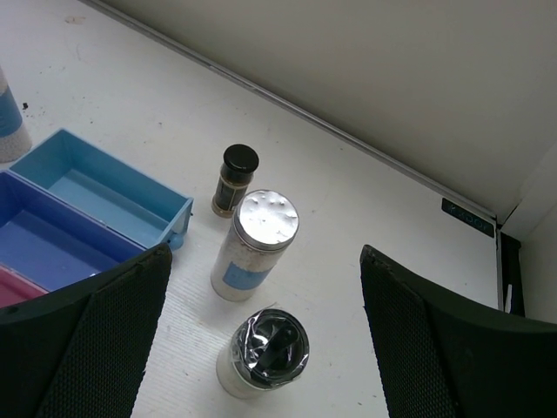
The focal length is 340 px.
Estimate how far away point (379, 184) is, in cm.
58.7
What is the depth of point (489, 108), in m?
0.54
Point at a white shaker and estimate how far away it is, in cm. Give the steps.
Position in the image: (265, 222)
Edges: (229, 229), (276, 263)
Size in the image = √((276 - 229)² + (263 - 229)²) = 58 px
True size ≈ 5.5 cm
Distance from the camera = focal length · true size / size in the image = 340 · 5.5 / 58 = 32.2 cm
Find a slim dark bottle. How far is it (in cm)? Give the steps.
Position in the image: (240, 158)
Edges: (220, 175), (247, 187)
Size in the image = √((247 - 220)² + (187 - 175)²) = 30 px
True size ≈ 3.5 cm
Distance from the camera = focal length · true size / size in the image = 340 · 3.5 / 30 = 39.7 cm
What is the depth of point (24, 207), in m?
0.37
